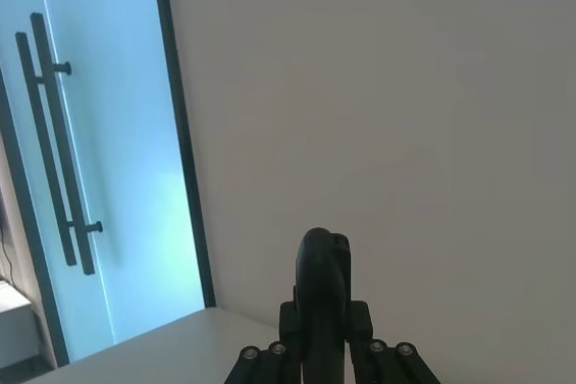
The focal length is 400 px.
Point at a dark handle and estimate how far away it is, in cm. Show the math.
Pixel: (33, 80)
Opposite edges: (22, 32), (73, 264)
Apparent span = √((73 − 22)² + (264 − 32)²) = 238 px
Real span ≈ 102.4 cm
Distance = focal length × real span ÷ apparent span = 400 × 102.4 ÷ 238 = 172.1 cm
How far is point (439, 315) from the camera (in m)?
0.540
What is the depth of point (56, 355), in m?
2.482
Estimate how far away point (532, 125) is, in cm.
41.1
